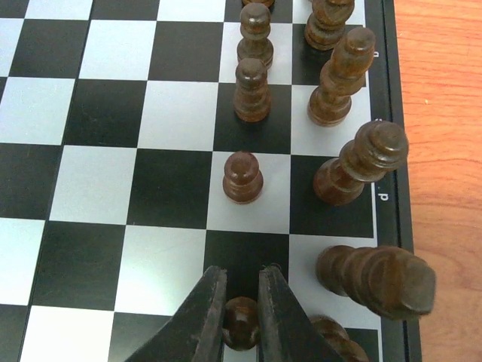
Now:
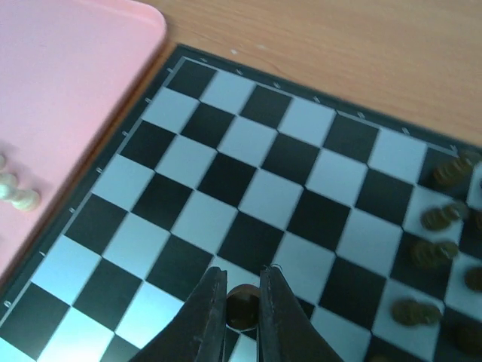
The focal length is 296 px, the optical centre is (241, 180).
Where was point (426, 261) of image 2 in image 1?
[248, 107]
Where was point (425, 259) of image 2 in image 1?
[245, 106]
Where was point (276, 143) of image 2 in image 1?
[27, 35]
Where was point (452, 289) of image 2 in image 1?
[297, 133]
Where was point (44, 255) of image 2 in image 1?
out of view
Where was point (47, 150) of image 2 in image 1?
out of view
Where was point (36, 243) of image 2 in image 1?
out of view
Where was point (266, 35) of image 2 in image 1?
out of view
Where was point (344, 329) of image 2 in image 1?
[170, 241]
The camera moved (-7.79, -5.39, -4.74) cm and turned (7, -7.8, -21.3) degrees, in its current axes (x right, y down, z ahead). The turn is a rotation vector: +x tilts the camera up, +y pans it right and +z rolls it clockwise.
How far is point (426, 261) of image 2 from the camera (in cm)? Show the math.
Match in image 1: (248, 107)
Lens distortion: small
Corrected for the turn = (248, 107) rotated by (-7, 7.8, 21.3) degrees = (307, 158)
Parallax in x = 307 - 426 = -119 px
Pixels from centre = 307 - 241 = 66 px
Depth = (focal length * move right - pixels from centre * move ahead) / parallax = (296 * (-7.79) - 66 * (-4.74)) / (-119) = (-2305.84 - (-312.84)) / (-119) = -1993 / (-119) = 16.7 cm
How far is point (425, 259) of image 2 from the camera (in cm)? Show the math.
Match in image 1: (245, 106)
Lens distortion: small
Corrected for the turn = (245, 106) rotated by (-7, 7.8, 21.3) degrees = (304, 156)
Parallax in x = 304 - 425 = -121 px
Pixels from centre = 304 - 241 = 63 px
Depth = (focal length * move right - pixels from centre * move ahead) / parallax = (296 * (-7.79) - 63 * (-4.74)) / (-121) = (-2305.84 - (-298.62)) / (-121) = -2007.22 / (-121) = 16.6 cm
